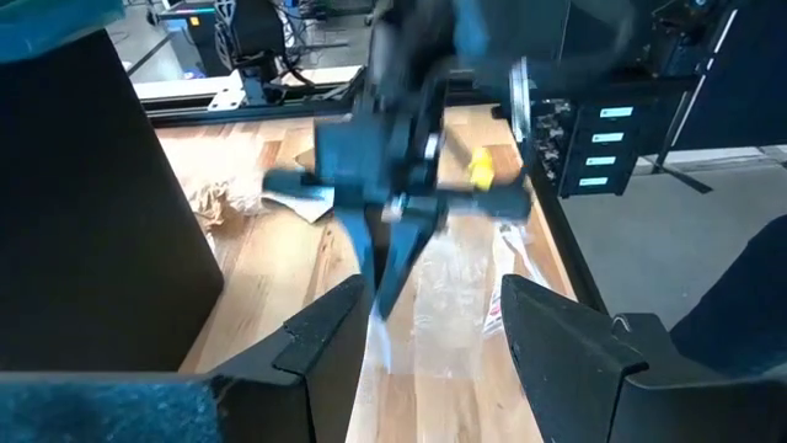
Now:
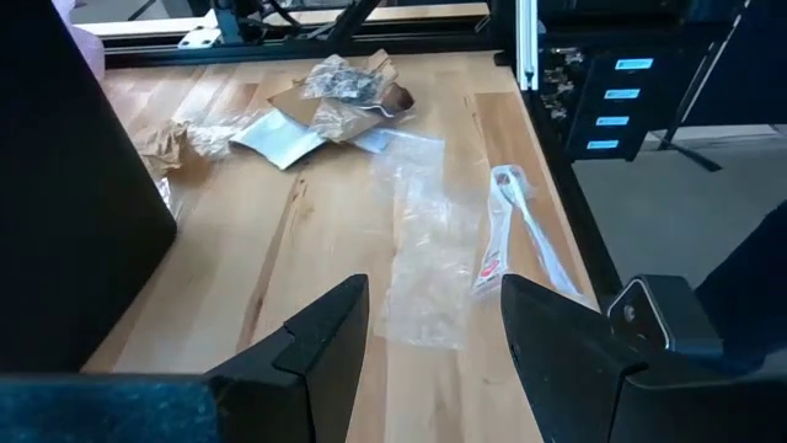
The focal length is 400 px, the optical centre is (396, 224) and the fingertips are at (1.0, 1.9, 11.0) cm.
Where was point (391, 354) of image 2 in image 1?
[419, 386]
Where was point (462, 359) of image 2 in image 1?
[479, 388]
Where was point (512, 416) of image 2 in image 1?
[522, 435]
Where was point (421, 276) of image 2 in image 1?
[439, 316]
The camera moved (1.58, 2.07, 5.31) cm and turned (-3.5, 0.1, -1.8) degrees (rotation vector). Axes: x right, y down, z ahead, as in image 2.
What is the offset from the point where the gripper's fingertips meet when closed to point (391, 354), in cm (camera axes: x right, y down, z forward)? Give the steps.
Same point in image 1: (419, 386)
Lens distortion: small
Corrected for the turn = (419, 386) rotated by (3.5, -0.1, 1.8) degrees = (413, 359)
Shift in x = 413 - 391 = 22 px
Pixels from centre = 413 - 396 = 17 px
Depth = (focal length * move right - pixels from centre * move ahead) / shift = (400 * 1.58 - 17 * 5.31) / 22 = (632 - 90.27) / 22 = 541.73 / 22 = 24.6 cm
Right of the camera = (x - centre x) * depth / focal length = (391 - 396) * 24.6 / 400 = -0.3 cm
Down from the camera = (y - centre y) * depth / focal length = (354 - 224) * 24.6 / 400 = 8.0 cm
From the fingertips = (right, down, depth) - fingertips = (-0.3, 8.0, 24.6) - (1.0, 1.9, 11.0) = (-1.3, 6.1, 13.6) cm
Between the fingers? no
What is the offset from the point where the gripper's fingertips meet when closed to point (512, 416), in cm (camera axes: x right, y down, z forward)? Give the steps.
Same point in image 1: (522, 435)
Lens distortion: small
Corrected for the turn = (522, 435) rotated by (3.5, -0.1, 1.8) degrees = (511, 408)
Shift in y = 408 - 416 = -8 px, too small to triangulate
Estimated depth ~ 22.0 cm
Right of the camera = (x - centre x) * depth / focal length = (512 - 396) * 22.0 / 400 = 6.4 cm
Down from the camera = (y - centre y) * depth / focal length = (416 - 224) * 22.0 / 400 = 10.6 cm
From the fingertips = (right, down, depth) - fingertips = (6.4, 10.6, 22.0) - (1.0, 1.9, 11.0) = (5.4, 8.7, 11.0) cm
Between the fingers? no
